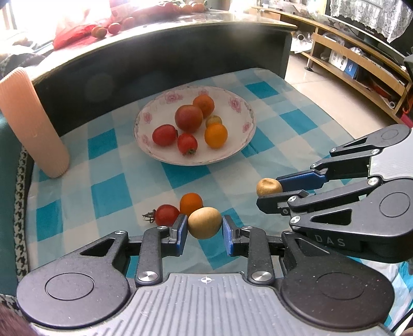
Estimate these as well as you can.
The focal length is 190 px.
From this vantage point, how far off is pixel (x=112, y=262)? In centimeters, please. Roughly 6.7 centimeters.
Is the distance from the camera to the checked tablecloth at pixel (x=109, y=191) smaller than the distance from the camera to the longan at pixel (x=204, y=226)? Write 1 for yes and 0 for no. 0
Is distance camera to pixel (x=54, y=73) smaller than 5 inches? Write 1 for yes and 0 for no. 0
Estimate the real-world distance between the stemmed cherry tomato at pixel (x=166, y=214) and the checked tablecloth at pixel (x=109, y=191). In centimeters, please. Roughly 10.1 centimeters.
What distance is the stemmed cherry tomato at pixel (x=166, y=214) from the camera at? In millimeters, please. Roughly 197 millimeters.
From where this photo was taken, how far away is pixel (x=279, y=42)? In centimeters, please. Roughly 37.2 centimeters.
